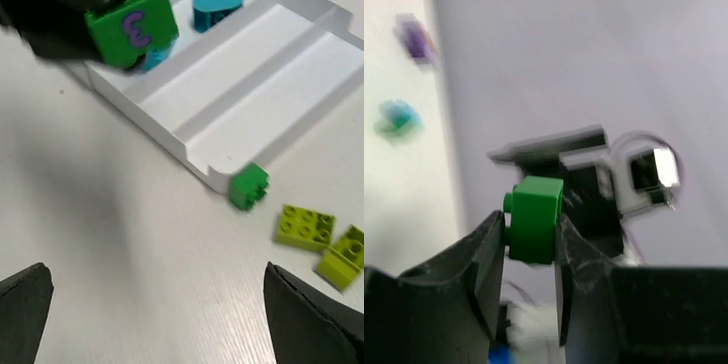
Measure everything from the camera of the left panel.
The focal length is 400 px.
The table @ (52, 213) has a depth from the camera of 40.3 cm.
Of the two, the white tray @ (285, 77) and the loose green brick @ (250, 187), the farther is the white tray.
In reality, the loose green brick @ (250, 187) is 4.3 cm wide.
